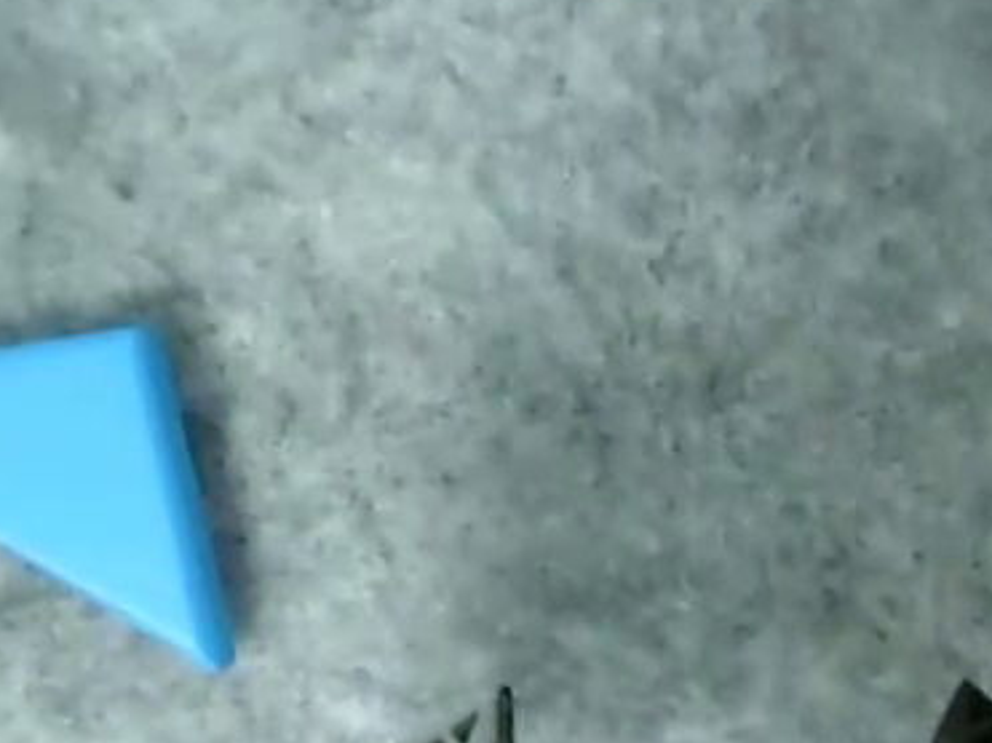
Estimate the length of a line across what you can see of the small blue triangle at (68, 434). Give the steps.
True size: about 2.4 cm
Opposite edges: (5, 546), (130, 327)
Size in pixels = sqrt((130 - 5)^2 + (546 - 327)^2) = 252 px
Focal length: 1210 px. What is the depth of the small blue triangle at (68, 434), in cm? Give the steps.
Distance from the camera = focal length * true size / size in pixels = 1210 * 2.4 / 252 = 11.5 cm
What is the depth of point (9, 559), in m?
0.120
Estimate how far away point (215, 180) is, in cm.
11.2
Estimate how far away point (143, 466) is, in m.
0.112
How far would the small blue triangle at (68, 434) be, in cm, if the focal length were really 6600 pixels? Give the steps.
Distance from the camera = focal length * true size / size in pixels = 6600 * 2.4 / 252 = 62.9 cm
